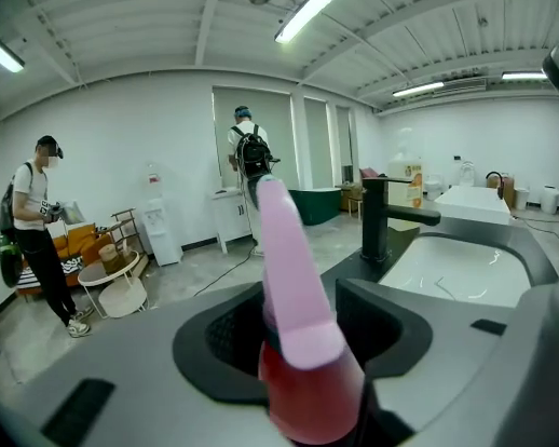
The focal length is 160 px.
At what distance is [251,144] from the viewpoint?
151.8 cm

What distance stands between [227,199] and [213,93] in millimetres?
1700

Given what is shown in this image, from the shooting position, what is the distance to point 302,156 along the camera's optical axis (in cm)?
287.2

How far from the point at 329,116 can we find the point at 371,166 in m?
1.92

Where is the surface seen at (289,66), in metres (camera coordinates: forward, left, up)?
(2.024, -0.107, 2.653)

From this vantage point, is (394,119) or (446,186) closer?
(446,186)

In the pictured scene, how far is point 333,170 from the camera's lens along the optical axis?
3414 mm

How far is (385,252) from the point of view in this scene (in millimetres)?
329

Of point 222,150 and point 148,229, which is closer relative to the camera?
point 148,229

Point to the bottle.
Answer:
(299, 309)

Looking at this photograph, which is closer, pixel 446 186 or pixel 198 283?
pixel 198 283

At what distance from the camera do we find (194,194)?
86.34 inches

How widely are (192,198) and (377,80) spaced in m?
4.20

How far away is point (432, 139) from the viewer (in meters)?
2.77

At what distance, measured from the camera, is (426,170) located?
3.18 meters

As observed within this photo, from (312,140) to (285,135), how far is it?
1.994 feet

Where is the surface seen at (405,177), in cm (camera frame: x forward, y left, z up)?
(36.1, -34.7, 12.1)

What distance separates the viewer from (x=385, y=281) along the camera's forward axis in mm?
251
